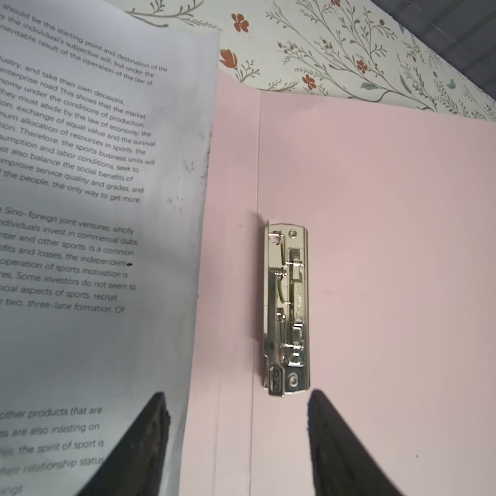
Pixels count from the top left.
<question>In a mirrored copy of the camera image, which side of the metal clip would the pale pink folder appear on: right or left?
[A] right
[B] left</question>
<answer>B</answer>
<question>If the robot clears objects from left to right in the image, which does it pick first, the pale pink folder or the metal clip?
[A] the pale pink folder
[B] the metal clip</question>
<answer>B</answer>
